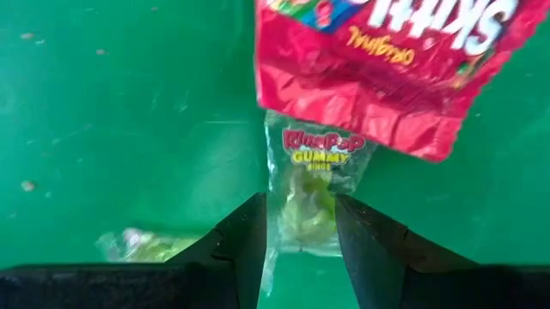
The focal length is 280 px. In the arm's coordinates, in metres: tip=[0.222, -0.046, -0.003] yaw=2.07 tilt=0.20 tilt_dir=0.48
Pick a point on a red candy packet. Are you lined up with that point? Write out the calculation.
Red candy packet: pixel (375, 67)
Going straight down, the gripper lands at: (303, 205)
Gap right in the image ≈ 0.017 m
Gap up in the image ≈ 0.054 m
Image right, in the arm's axes = (cos(yaw), sin(yaw)) = (cos(2.07), sin(2.07)) = (-0.479, 0.878)
Image up, in the arm's axes = (-sin(yaw), cos(yaw)) = (-0.878, -0.479)
Move = gap right × image right + gap up × image up = 0.017 × (-0.479, 0.878) + 0.054 × (-0.878, -0.479) = (-0.056, -0.011) m
New position = tip + move = (0.222, -0.046) + (-0.056, -0.011) = (0.166, -0.057) m
Distance to move = √((-0.056)² + (-0.011)²) = 0.057 m
Lined up (within 0.02 m)? 0.057 ≥ 0.02, so no
